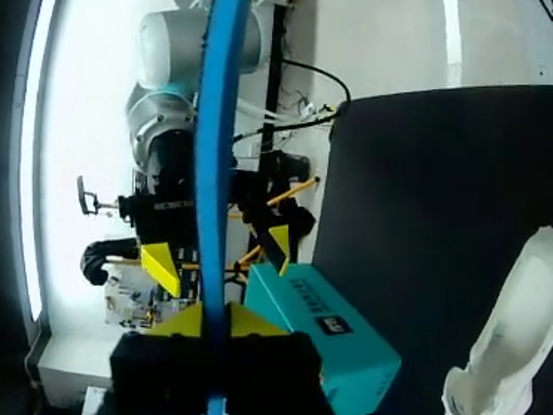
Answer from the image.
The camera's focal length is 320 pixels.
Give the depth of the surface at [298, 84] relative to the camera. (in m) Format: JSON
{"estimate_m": 2.73}
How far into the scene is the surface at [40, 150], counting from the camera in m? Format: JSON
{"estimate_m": 2.43}
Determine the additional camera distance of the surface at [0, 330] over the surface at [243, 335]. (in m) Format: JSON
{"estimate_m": 2.18}
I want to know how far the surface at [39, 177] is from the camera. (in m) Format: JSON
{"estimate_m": 2.49}
